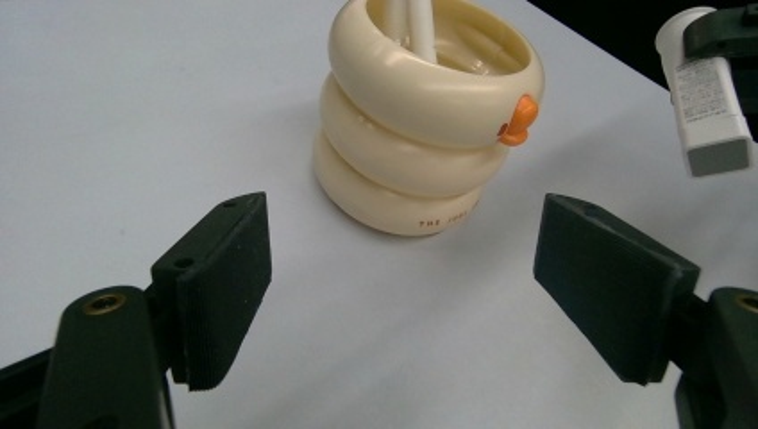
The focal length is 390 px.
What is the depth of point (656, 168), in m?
0.333
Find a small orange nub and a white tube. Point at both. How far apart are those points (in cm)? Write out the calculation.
Small orange nub: at (513, 133), depth ≈ 16.3 cm
White tube: at (714, 131), depth ≈ 14.7 cm
Gap across the image ≈ 7.1 cm
Depth gap = 16.3 - 14.7 = 1.6 cm
Straight-line distance = sqrt(gap across the image^2 + depth gap^2) = sqrt(7.1^2 + 1.6^2) = 7.3 cm
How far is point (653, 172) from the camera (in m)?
0.328
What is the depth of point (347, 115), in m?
0.176
